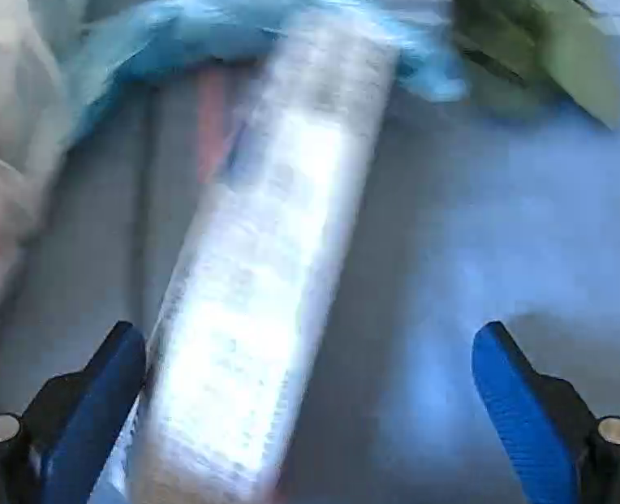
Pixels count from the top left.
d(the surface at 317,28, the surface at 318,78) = 17 mm
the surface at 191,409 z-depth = 92 mm
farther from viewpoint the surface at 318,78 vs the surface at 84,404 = The surface at 318,78
